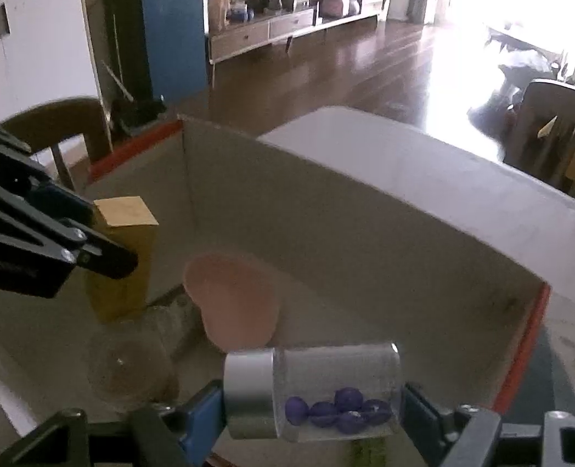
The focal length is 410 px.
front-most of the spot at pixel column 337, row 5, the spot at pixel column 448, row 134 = spot at pixel column 448, row 134
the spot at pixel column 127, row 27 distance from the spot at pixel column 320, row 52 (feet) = 5
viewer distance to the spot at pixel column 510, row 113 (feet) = 7
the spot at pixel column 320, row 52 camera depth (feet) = 10
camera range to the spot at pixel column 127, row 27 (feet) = 6
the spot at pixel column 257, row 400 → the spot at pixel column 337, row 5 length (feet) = 12
